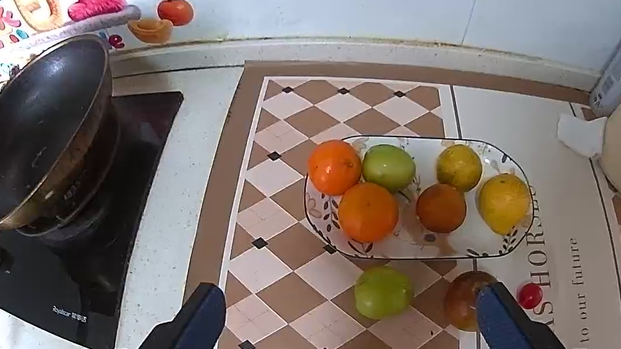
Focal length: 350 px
Comparing the large green fruit located at (383,291) with the plate located at (473,239), the nearer to the camera is the large green fruit.
The breadth of the large green fruit located at (383,291) is about 58 millimeters.
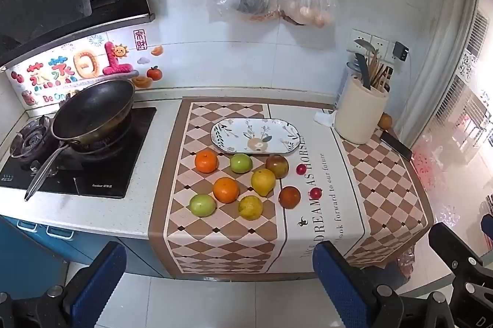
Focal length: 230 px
Comparing the black wok located at (89,116) with the cream utensil holder located at (361,106), the nearer to the camera is the cream utensil holder.
The breadth of the green fruit located at (202,206) is about 64 millimeters.
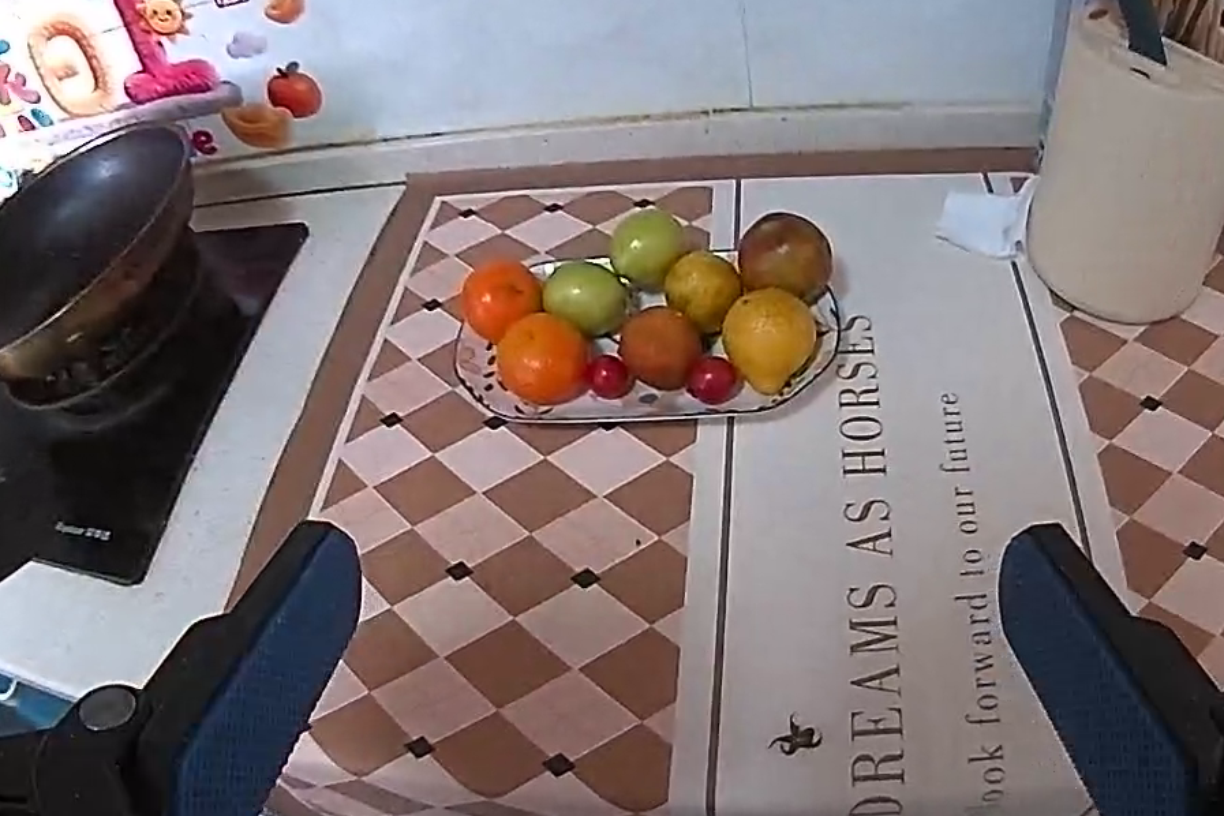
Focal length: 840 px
The breadth of the orange located at (542,351) is about 62 millimeters.
